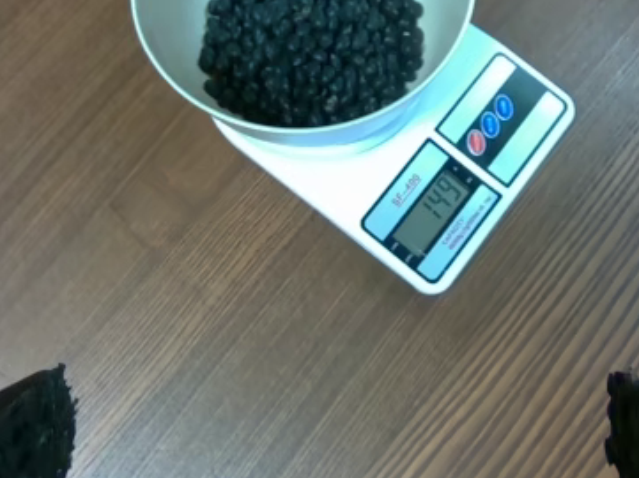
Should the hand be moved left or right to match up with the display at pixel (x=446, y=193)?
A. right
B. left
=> A. right
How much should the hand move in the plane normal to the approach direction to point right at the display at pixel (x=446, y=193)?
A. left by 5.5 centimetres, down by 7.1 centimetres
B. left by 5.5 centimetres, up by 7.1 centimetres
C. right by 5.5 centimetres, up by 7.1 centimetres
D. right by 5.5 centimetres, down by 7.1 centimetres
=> D. right by 5.5 centimetres, down by 7.1 centimetres
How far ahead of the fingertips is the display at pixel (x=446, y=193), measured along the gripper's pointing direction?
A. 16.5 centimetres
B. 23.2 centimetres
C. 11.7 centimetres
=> B. 23.2 centimetres
